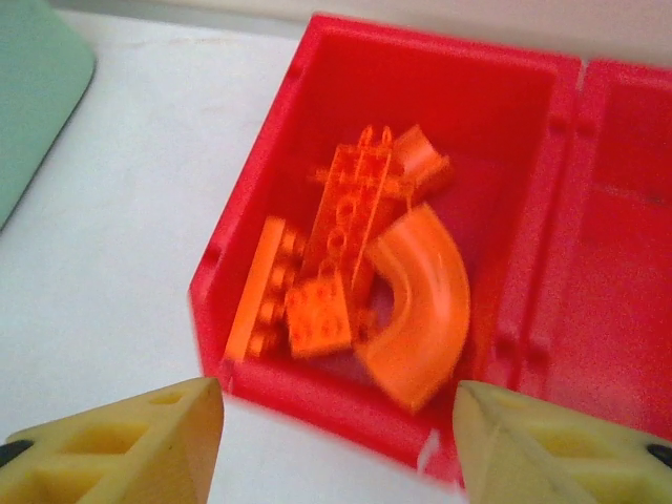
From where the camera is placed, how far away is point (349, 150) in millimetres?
205

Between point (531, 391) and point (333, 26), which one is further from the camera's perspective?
point (333, 26)

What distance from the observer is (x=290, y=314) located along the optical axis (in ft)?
0.62

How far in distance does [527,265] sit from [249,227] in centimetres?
10.8

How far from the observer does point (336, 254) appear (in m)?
0.20

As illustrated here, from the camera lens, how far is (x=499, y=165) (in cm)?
22.8

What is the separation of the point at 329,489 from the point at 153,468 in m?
0.17

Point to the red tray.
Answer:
(257, 206)

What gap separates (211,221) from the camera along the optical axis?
0.835 feet

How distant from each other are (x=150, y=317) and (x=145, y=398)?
0.581 feet

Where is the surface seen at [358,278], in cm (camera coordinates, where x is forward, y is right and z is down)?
(19.3, 1.1, 1.2)

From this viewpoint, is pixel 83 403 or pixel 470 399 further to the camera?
pixel 83 403

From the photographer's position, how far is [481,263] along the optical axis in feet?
0.67

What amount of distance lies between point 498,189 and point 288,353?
0.14 meters

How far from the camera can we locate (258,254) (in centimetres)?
18.2

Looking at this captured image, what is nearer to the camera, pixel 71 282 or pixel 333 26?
pixel 333 26

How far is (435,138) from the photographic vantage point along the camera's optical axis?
230 millimetres

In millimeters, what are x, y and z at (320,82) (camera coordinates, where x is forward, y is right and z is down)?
(197, -6, -81)
